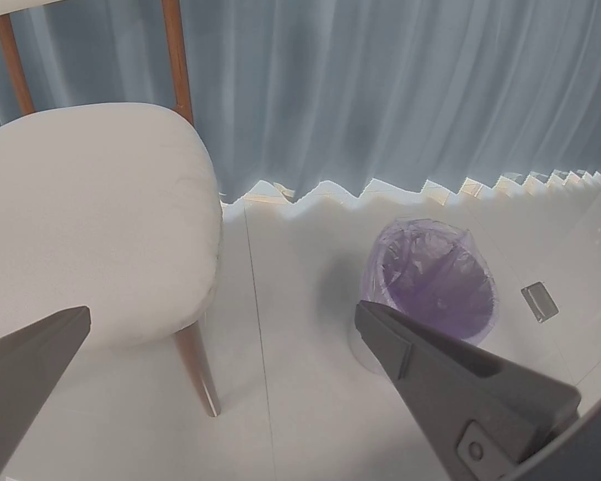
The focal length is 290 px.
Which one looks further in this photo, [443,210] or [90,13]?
[443,210]

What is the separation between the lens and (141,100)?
48.3 centimetres

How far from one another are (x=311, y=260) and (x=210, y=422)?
1.450ft

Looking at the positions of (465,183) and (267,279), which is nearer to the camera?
(267,279)

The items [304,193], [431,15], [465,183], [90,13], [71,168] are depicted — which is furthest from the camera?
[465,183]

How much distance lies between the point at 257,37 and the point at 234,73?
9.6 centimetres

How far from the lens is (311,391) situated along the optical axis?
0.567 meters

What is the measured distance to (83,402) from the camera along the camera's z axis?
17.02 inches

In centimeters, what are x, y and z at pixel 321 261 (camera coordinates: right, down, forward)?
(5.6, 5.4, 77.6)

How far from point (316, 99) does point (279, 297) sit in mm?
463

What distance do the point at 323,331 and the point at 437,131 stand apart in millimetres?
634

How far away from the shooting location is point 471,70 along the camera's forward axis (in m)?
0.661

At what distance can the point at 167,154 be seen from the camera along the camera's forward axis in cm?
26.1

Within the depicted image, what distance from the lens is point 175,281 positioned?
0.608 ft

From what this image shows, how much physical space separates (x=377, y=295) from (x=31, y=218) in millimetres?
466

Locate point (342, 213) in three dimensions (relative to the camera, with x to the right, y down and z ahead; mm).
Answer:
(129, -80, 906)

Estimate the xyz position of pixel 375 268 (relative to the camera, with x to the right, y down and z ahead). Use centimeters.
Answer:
(12.4, 4.8, 49.6)

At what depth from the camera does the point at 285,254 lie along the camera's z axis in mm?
770

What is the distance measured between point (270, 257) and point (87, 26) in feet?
2.233

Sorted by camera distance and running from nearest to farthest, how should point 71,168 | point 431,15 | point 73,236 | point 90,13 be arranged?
point 73,236 < point 71,168 < point 90,13 < point 431,15

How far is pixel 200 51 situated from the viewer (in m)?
0.465

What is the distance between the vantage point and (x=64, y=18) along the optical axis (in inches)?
11.83

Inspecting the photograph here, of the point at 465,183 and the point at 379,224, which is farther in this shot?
the point at 465,183
